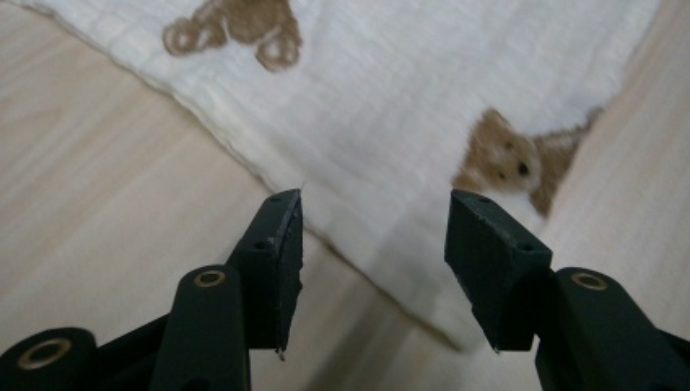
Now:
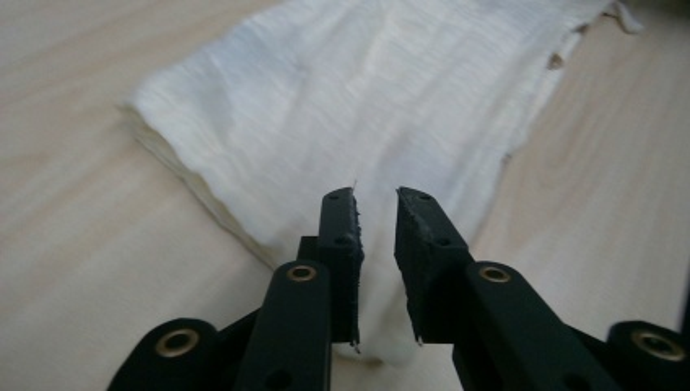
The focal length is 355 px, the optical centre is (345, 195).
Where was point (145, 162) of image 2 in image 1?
[152, 109]
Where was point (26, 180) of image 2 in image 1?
[46, 133]
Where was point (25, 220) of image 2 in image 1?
[49, 171]
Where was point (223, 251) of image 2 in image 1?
[231, 190]
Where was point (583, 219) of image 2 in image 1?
[623, 138]
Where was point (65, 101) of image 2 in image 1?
[74, 56]
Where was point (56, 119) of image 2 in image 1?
[66, 74]
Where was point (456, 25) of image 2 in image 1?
out of view
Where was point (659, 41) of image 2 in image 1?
out of view
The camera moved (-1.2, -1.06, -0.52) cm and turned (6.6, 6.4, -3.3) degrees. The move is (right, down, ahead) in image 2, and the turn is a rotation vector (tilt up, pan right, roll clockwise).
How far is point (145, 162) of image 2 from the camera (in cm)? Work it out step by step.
Same point in image 1: (152, 109)
Lens distortion: small
With the camera's turn undone = (152, 109) rotated by (-6.6, -6.4, 3.3) degrees = (107, 134)
Shift in x = 107 - 145 = -38 px
Pixels from centre = 107 - 345 = -238 px
Depth = (focal length * move right - pixels from centre * move ahead) / shift = (355 * (-1.2) - (-238) * (-0.52)) / (-38) = (-426 - 123.76) / (-38) = -549.76 / (-38) = 14.5 cm
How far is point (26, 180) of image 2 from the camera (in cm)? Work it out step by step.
Same point in image 1: (46, 133)
Lens distortion: small
With the camera's turn undone = (46, 133) rotated by (-6.6, -6.4, 3.3) degrees = (-19, 150)
Shift in x = -19 - 26 = -45 px
Pixels from centre = -19 - 345 = -364 px
Depth = (focal length * move right - pixels from centre * move ahead) / shift = (355 * (-1.2) - (-364) * (-0.52)) / (-45) = (-426 - 189.28) / (-45) = -615.28 / (-45) = 13.7 cm
